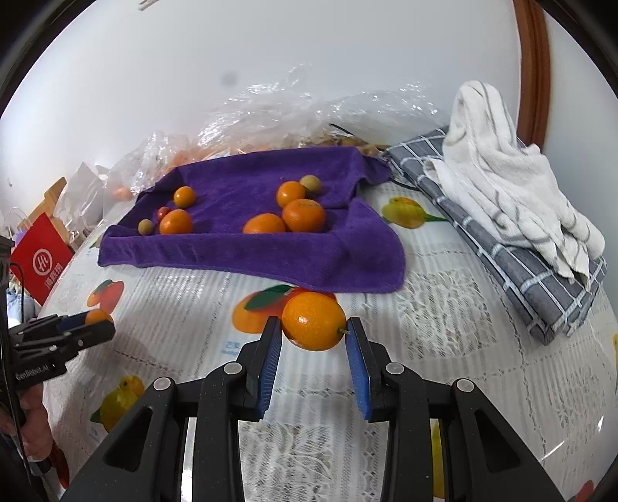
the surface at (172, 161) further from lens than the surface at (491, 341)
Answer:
yes
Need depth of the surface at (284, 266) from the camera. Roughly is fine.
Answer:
19 centimeters
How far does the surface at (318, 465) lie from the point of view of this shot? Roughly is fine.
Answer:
10 centimeters
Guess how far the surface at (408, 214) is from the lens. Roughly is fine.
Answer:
25 centimeters
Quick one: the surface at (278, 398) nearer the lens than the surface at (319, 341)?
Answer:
no
